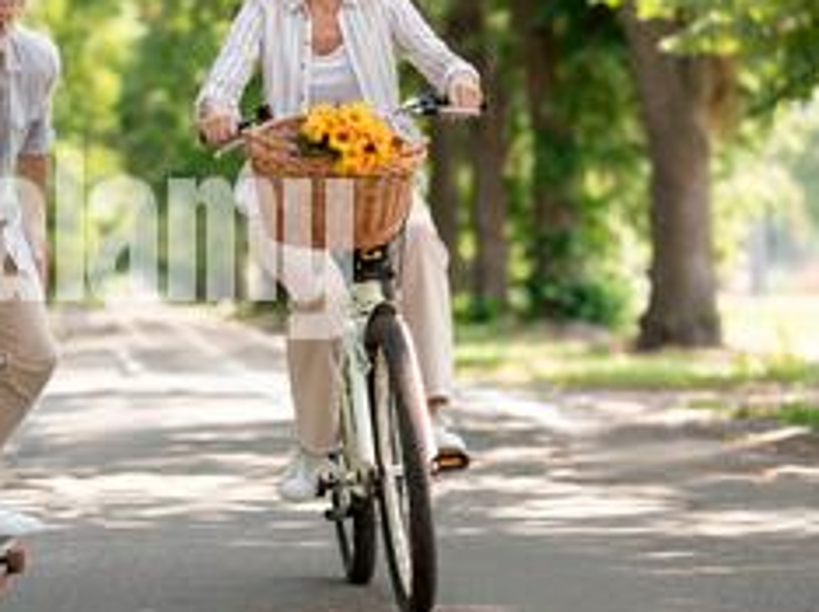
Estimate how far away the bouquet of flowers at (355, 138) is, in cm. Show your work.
Edge pixels: (302, 148), (414, 148)
True size ≈ 32.0 cm
Size in pixels = 414 - 302 = 112 px
Focal length ≈ 2920 px
Depth = focal length * true size / size in pixels = 2920 * 32.0 / 112 = 834.3 cm
